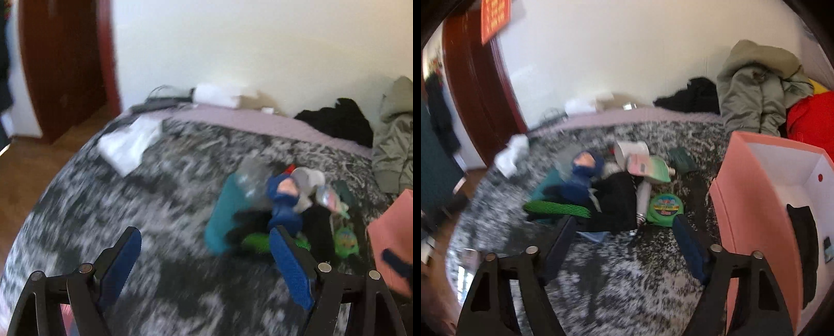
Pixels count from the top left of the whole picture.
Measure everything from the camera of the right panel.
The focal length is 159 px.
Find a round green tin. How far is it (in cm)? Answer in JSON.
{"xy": [666, 206], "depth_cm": 24.6}
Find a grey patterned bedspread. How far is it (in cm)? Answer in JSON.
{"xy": [617, 279], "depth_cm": 18.5}
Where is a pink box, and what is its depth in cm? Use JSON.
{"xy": [754, 207], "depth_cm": 13.3}
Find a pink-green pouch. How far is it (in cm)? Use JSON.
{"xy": [648, 168], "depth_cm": 27.2}
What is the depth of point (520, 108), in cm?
74.2
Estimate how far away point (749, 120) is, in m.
0.303
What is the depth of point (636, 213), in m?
0.231
